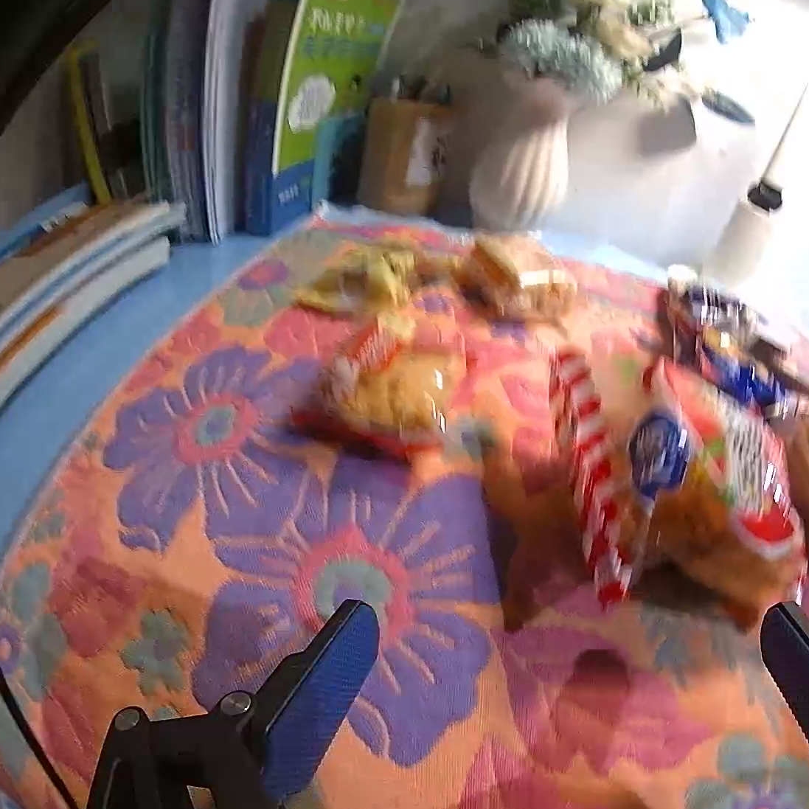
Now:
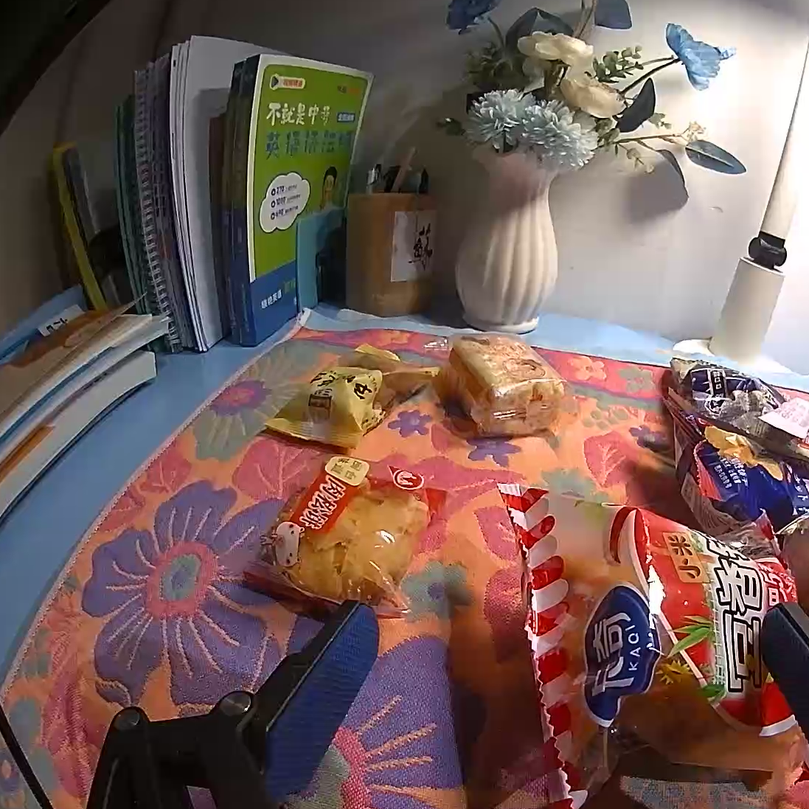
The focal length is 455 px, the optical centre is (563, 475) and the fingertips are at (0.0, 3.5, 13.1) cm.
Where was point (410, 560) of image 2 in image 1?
[450, 406]
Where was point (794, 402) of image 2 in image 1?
[778, 326]
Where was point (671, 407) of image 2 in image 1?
[669, 313]
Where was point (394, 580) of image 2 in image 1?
[442, 414]
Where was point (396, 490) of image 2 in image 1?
[437, 347]
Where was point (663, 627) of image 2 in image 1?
[693, 437]
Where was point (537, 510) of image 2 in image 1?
[574, 362]
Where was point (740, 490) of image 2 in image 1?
[733, 380]
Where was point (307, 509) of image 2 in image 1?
[364, 350]
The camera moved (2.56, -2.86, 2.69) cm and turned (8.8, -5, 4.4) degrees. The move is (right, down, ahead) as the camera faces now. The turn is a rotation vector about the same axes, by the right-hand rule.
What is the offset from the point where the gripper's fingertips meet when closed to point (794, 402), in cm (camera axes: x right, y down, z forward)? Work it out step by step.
In image 1: (778, 326)
Lens distortion: too large to triangulate
Depth ≈ 25.5 cm
Right of the camera ≈ 14.4 cm
Down from the camera ≈ -4.5 cm
From the fingertips = (right, down, depth) - fingertips = (14.4, -4.5, 25.5) - (0.0, 3.5, 13.1) = (14.4, -8.0, 12.4) cm
Between the fingers? no
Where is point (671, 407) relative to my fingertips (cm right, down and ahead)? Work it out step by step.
In image 1: (669, 313)
Lens distortion: too large to triangulate
Depth ≈ 26.2 cm
Right of the camera ≈ 6.4 cm
Down from the camera ≈ -4.0 cm
From the fingertips = (right, down, depth) - fingertips = (6.4, -4.0, 26.2) - (0.0, 3.5, 13.1) = (6.4, -7.5, 13.1) cm
Between the fingers? no
